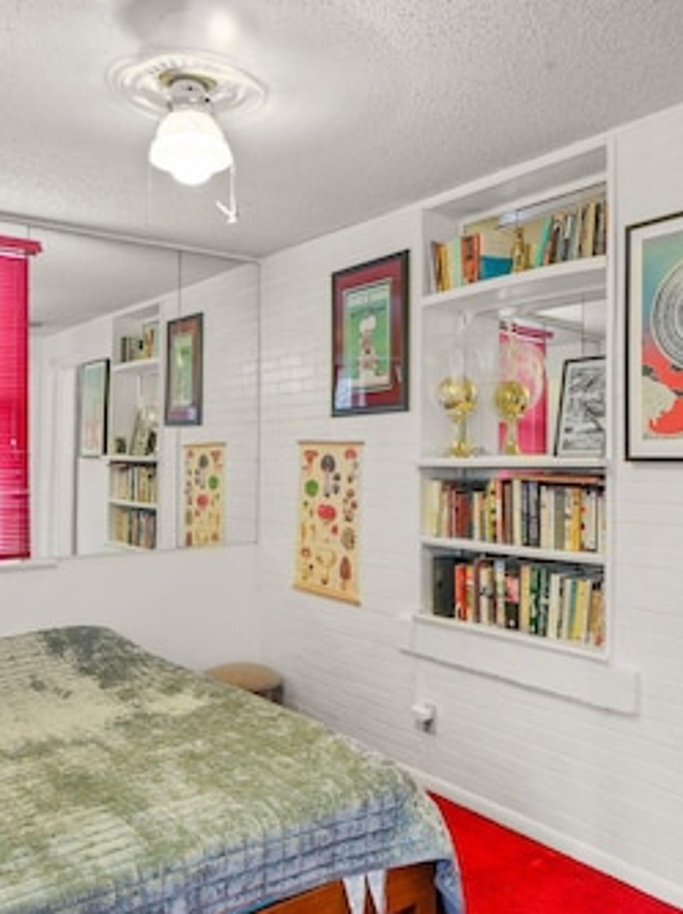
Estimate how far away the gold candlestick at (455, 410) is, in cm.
338.5
